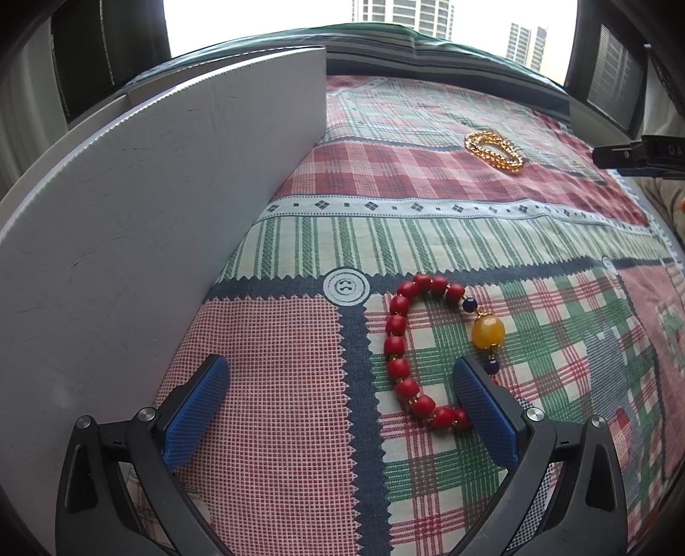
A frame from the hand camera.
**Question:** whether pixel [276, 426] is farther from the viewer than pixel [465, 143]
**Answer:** no

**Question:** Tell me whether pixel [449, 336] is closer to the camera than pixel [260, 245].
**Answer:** yes

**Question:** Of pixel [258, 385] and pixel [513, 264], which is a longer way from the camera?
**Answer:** pixel [513, 264]

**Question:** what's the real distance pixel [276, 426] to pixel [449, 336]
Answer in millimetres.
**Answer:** 89

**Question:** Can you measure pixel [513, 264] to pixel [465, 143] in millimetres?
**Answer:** 185

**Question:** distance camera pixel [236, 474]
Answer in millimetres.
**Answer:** 79

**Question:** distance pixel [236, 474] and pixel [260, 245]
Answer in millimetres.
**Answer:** 118

